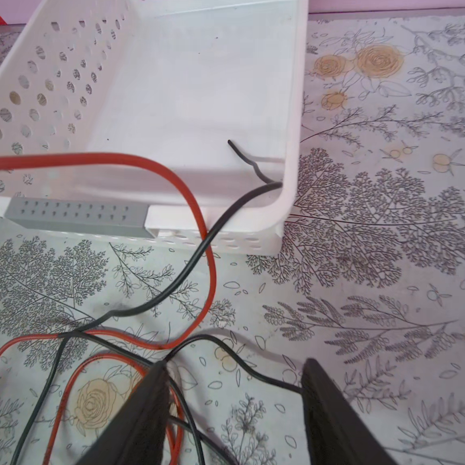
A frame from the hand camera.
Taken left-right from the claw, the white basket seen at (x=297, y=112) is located 31 mm to the right.
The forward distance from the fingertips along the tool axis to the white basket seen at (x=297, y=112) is 72 mm.
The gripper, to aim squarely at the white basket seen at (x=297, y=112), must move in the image up.
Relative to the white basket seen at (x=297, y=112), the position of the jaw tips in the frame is lower.
